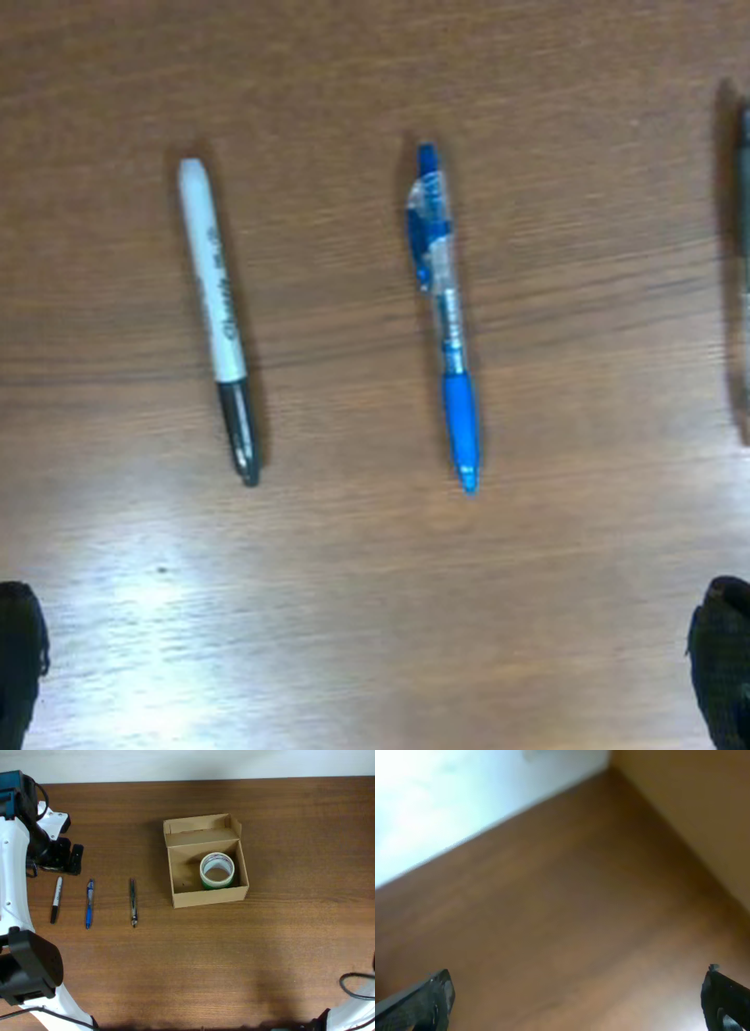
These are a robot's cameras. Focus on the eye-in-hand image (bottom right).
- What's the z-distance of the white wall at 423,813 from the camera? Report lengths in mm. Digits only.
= 495
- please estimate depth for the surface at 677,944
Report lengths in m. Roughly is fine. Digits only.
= 0.50
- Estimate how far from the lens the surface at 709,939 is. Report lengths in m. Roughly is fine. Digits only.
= 0.50
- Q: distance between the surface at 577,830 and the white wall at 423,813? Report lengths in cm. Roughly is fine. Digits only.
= 32
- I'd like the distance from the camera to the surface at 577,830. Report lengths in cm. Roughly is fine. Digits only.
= 60
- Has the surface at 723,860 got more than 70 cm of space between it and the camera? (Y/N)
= N
